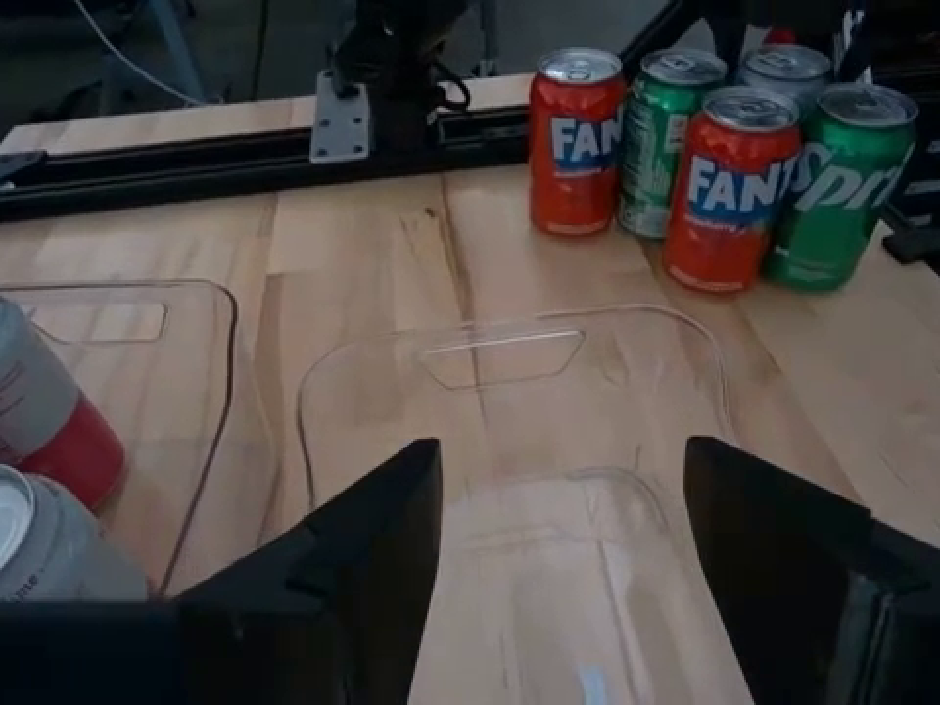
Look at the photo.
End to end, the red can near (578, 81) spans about 12.4 cm.
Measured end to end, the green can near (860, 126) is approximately 12.5 cm.
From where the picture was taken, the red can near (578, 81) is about 39.9 cm away.
